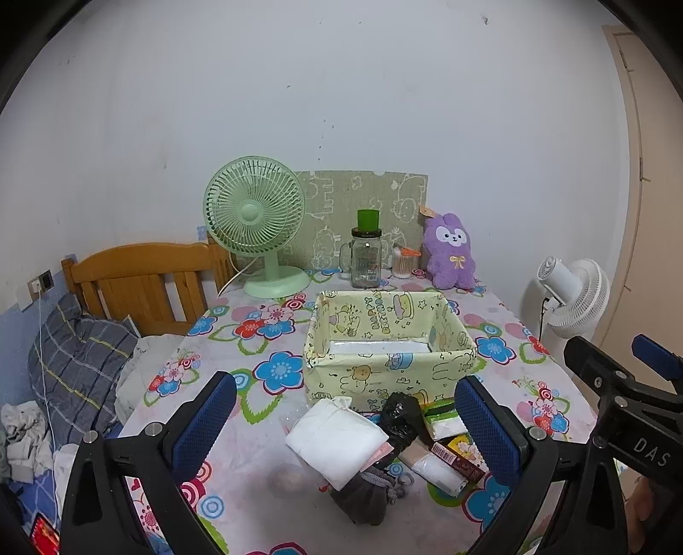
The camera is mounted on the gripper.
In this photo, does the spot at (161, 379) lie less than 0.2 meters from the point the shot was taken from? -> no
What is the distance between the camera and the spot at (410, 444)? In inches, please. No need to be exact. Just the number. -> 10
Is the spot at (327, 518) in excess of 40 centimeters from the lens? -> no
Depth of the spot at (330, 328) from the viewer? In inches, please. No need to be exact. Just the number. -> 17
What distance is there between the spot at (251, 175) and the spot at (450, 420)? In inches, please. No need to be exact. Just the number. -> 20
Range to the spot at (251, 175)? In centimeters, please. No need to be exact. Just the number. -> 45
